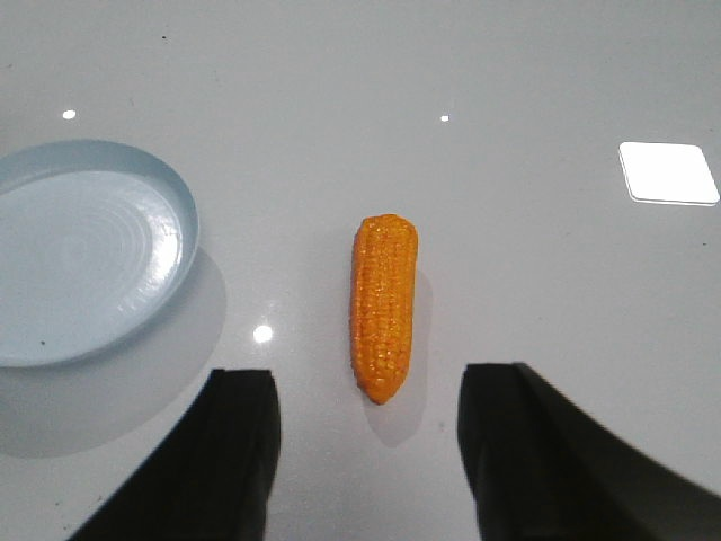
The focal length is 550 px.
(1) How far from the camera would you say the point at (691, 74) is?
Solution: 55.1 centimeters
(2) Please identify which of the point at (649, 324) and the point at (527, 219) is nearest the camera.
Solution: the point at (649, 324)
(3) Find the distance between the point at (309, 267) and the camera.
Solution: 41.6 centimeters
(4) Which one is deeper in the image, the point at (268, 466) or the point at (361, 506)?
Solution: the point at (361, 506)
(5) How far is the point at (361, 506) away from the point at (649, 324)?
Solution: 22.5 centimeters
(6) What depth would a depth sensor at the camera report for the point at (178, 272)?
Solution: 41.4 centimeters
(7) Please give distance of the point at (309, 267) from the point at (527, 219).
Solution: 17.6 centimeters
